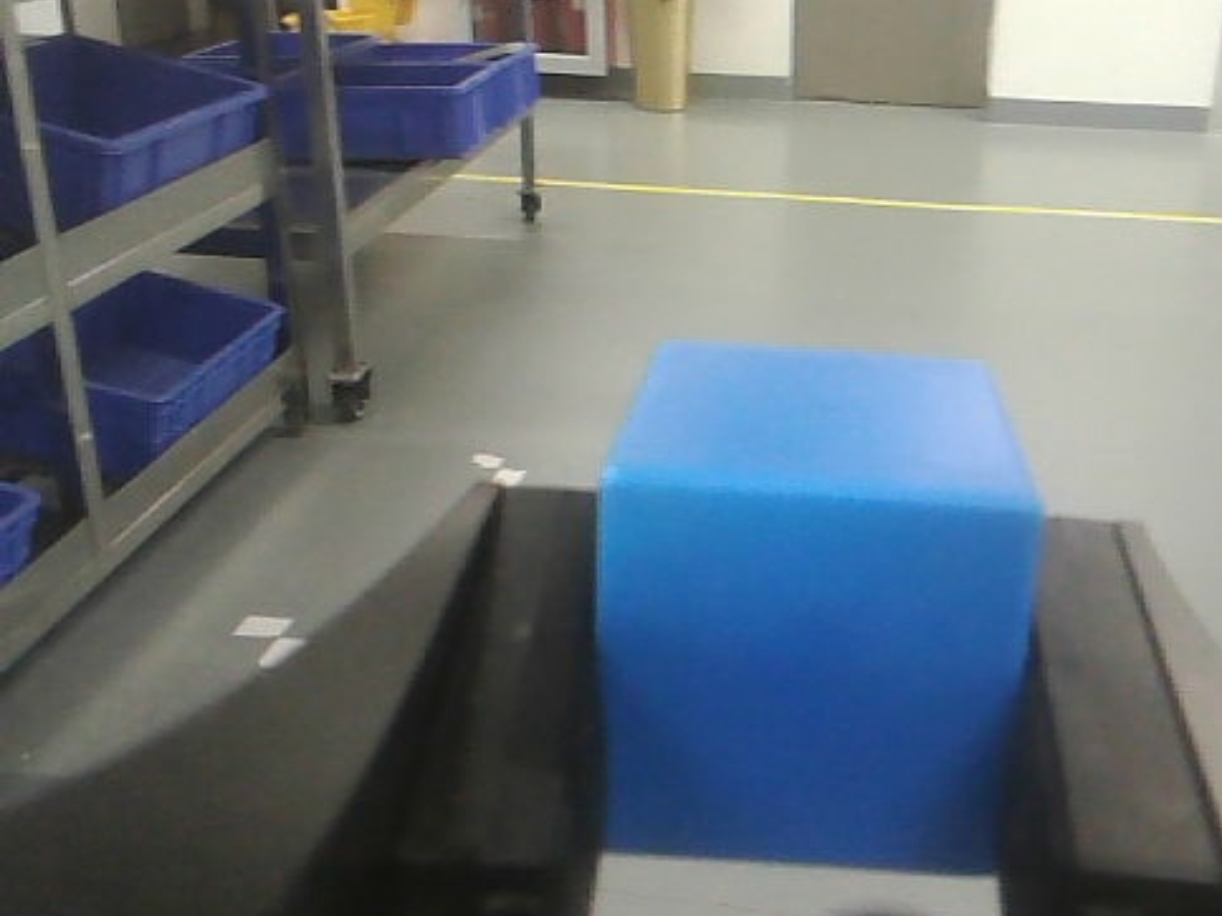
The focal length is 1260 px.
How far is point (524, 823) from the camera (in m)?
0.08
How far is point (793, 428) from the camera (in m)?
0.10
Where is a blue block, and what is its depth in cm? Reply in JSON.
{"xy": [823, 517], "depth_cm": 8.9}
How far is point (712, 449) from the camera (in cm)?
9.3
